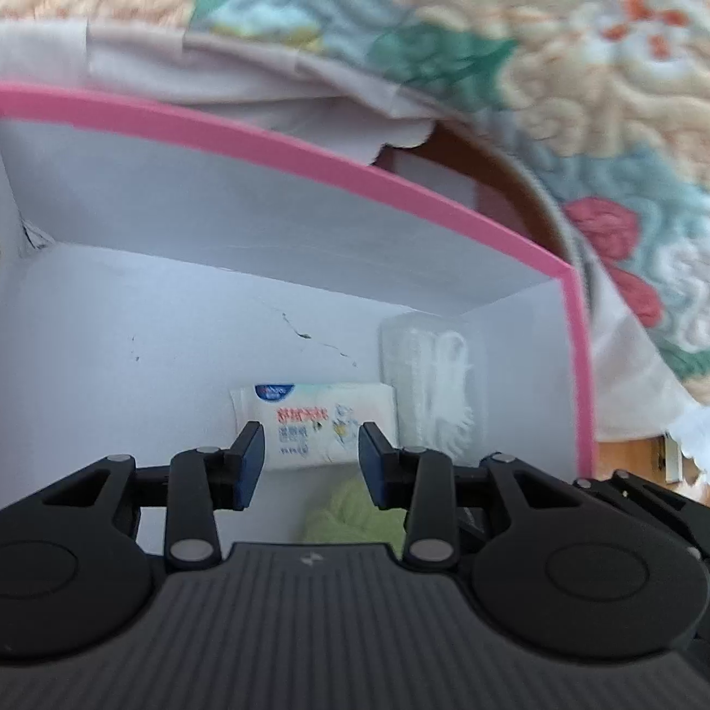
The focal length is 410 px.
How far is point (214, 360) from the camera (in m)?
0.209
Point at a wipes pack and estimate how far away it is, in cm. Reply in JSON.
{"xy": [317, 424], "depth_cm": 20.2}
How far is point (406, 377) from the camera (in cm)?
23.6
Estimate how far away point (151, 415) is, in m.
0.188
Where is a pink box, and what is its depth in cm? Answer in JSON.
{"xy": [218, 137], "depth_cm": 12.1}
